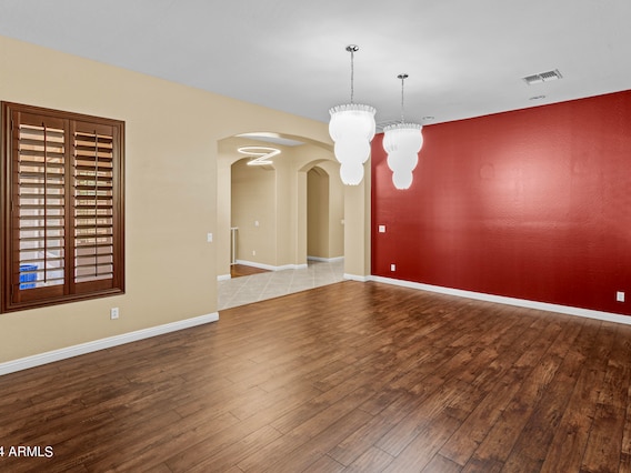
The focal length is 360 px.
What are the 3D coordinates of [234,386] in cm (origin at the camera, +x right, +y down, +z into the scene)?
(-67, 126, 306)

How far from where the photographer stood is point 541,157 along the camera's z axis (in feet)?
17.2

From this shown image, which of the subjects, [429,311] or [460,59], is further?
[429,311]

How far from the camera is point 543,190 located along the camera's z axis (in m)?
5.25

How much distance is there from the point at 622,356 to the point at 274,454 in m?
3.63

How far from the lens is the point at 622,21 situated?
9.42 feet

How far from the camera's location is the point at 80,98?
12.4 ft

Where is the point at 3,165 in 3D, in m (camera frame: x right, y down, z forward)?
(-2.78, -0.63, 3.35)

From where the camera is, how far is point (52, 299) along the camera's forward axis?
367cm

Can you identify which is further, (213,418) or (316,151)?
(316,151)

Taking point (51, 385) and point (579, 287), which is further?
point (579, 287)

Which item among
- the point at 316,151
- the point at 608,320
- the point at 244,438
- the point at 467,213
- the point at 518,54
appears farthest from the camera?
the point at 316,151

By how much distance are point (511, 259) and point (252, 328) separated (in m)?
4.10

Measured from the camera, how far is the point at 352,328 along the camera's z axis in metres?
4.55

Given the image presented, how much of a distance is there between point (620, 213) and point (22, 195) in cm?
683

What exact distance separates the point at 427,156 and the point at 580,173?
237cm

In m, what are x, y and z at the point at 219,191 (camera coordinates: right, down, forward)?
(-2.04, -0.96, 7.84)

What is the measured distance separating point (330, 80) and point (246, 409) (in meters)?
3.60

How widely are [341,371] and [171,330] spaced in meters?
2.33

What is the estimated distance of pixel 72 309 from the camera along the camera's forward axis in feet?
12.4

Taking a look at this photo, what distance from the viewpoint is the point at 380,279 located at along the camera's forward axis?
7.41 meters

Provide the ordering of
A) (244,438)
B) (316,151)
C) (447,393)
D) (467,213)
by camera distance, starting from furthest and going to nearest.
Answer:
(316,151)
(467,213)
(447,393)
(244,438)

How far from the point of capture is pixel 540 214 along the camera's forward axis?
530cm
